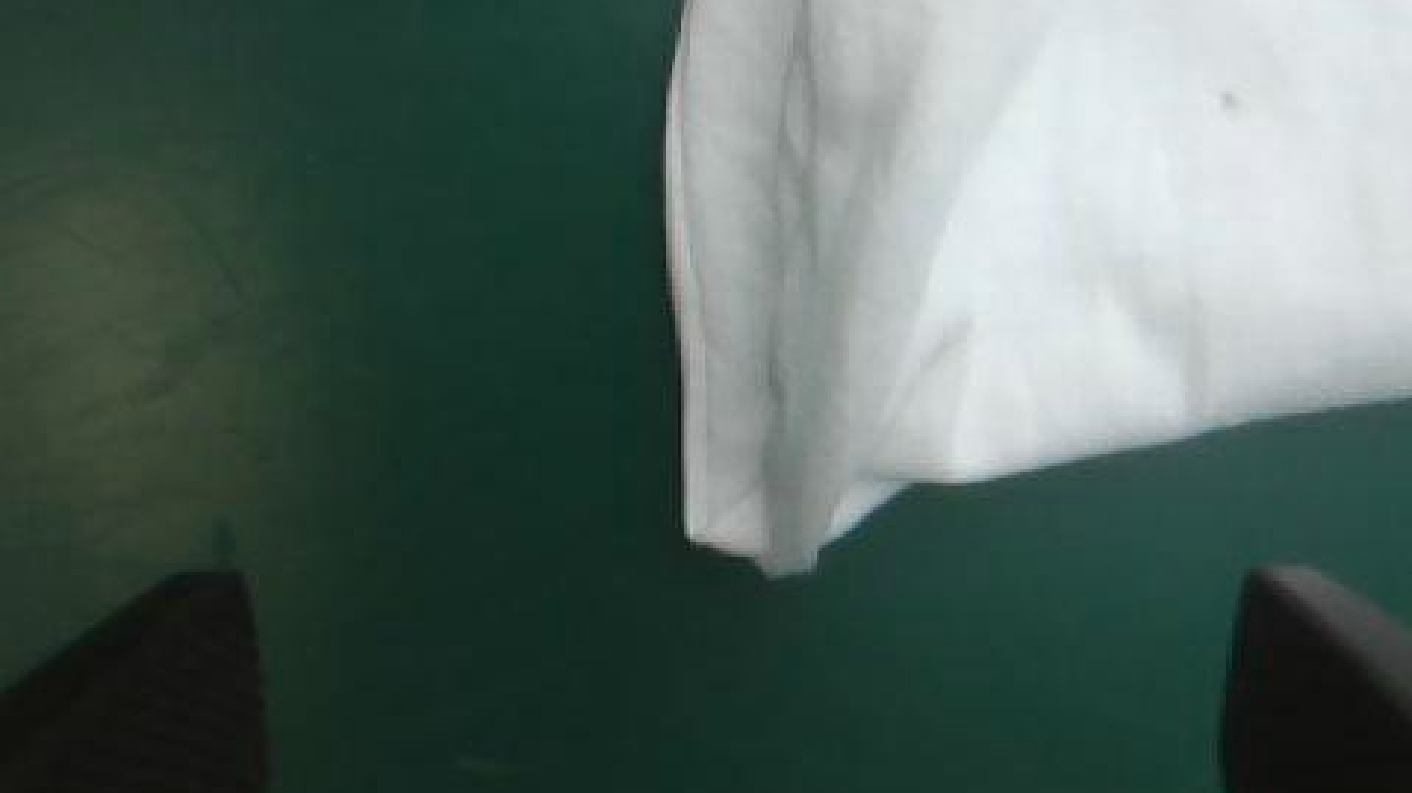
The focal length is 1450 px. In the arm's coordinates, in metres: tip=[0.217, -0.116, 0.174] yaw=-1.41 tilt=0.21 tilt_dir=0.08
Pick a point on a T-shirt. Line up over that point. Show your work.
T-shirt: pixel (1109, 98)
Going straight down, the gripper lands at: (741, 426)
Error right in the picture ≈ 0.051 m
Error up in the picture ≈ 0.043 m
Picture right, in the arm's axes = (cos(yaw), sin(yaw)) = (cos(-1.41), sin(-1.41)) = (0.160, -0.987)
Picture up, in the arm's axes = (-sin(yaw), cos(yaw)) = (0.987, 0.160)
Move = error right × picture right + error up × picture up = 0.051 × (0.160, -0.987) + 0.043 × (0.987, 0.160) = (0.051, -0.043) m
Target = tip + move = (0.217, -0.116) + (0.051, -0.043) = (0.268, -0.159) m
Distance to move = √(0.051² + (-0.043)²) = 0.067 m
Lined up before the move (within 0.02 m)? 0.067 ≥ 0.02, so no
